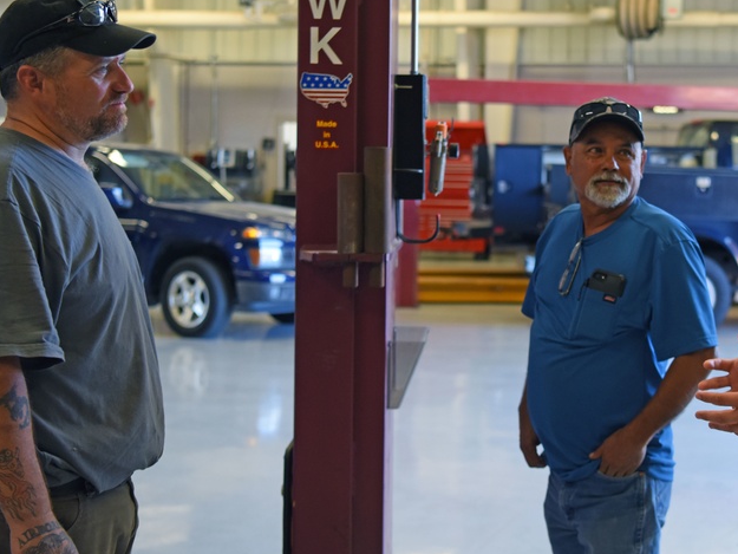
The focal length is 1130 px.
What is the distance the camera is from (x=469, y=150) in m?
12.3

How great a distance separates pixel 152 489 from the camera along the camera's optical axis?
17.6 ft

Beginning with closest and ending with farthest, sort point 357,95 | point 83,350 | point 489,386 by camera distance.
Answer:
1. point 83,350
2. point 357,95
3. point 489,386

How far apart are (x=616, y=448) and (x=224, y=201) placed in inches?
316

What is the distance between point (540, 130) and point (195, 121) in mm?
6194

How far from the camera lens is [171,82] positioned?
19.5 m

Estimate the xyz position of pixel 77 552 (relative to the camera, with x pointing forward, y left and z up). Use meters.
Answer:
(2.04, 0.52, -0.49)

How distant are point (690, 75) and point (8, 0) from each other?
11165 millimetres

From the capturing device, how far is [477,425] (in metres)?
6.73

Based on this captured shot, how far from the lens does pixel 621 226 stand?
108 inches

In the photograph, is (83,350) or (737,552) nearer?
(83,350)

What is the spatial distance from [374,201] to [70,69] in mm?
731

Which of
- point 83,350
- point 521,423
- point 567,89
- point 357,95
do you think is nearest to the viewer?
point 83,350

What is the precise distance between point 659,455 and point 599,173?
2.32ft

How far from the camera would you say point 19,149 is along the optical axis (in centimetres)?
205

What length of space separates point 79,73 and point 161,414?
68 cm

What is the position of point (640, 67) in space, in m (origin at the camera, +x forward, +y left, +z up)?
(18.68, -4.52, 3.48)

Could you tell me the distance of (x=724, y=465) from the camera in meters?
5.81

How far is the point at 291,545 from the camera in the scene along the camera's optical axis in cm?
274

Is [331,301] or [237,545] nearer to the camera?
[331,301]

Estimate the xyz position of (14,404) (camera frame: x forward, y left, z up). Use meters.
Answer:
(1.92, 0.58, -0.21)

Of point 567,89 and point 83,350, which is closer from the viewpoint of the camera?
point 83,350

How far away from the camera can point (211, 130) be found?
20.5 m
